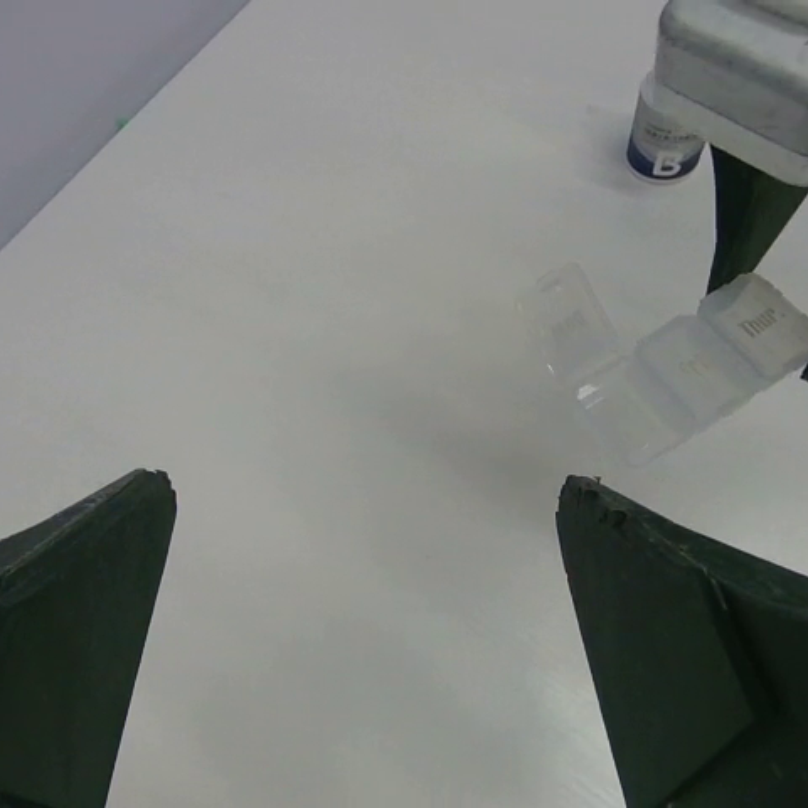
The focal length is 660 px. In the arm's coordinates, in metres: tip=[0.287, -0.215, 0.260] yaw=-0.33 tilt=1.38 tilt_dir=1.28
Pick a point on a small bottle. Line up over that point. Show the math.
Small bottle: pixel (664, 150)
Going straight down, the gripper lands at: (453, 647)
Offset right in the image ≈ 0.166 m
Offset up in the image ≈ 0.308 m
Image right, in the arm's axes = (cos(yaw), sin(yaw)) = (cos(-0.33), sin(-0.33)) = (0.946, -0.324)
Image up, in the arm's axes = (-sin(yaw), cos(yaw)) = (0.324, 0.946)
Move = offset right * image right + offset up * image up = 0.166 * (0.946, -0.324) + 0.308 * (0.324, 0.946) = (0.257, 0.238) m
Goal = tip + move = (0.287, -0.215) + (0.257, 0.238) = (0.544, 0.023) m
Length of the move = sqrt(0.257^2 + 0.238^2) = 0.350 m
Lined up already (within 0.02 m)? 0.350 >= 0.02, so no
